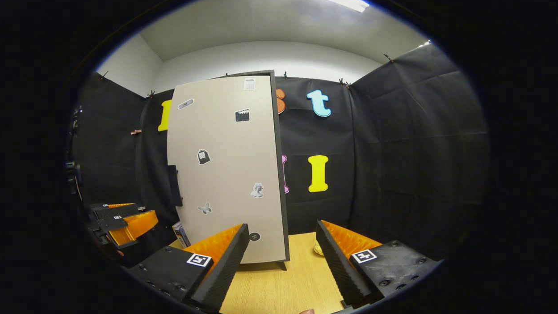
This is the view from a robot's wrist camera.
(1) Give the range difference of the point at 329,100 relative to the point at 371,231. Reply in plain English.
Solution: That's about 27.4 centimetres.
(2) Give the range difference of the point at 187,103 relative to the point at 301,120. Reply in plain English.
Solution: That's about -59.7 centimetres.
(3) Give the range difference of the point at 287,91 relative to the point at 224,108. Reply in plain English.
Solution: That's about 55.9 centimetres.
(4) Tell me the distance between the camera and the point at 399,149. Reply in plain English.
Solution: Roughly 55.7 centimetres.
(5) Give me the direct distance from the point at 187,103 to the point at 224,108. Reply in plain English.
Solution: Best guess: 11.9 centimetres.
